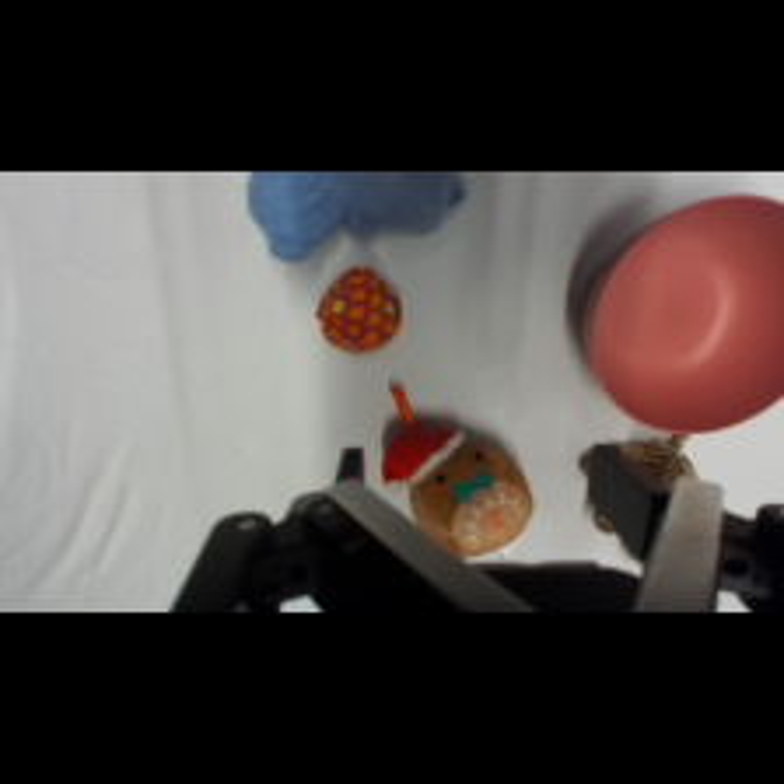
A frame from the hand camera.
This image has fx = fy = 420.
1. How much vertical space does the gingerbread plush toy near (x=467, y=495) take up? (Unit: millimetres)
83 mm
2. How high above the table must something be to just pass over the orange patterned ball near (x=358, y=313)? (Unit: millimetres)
53 mm
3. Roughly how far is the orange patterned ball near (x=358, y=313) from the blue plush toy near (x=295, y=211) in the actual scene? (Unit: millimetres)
81 mm
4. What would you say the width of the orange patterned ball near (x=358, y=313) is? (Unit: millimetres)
60 mm
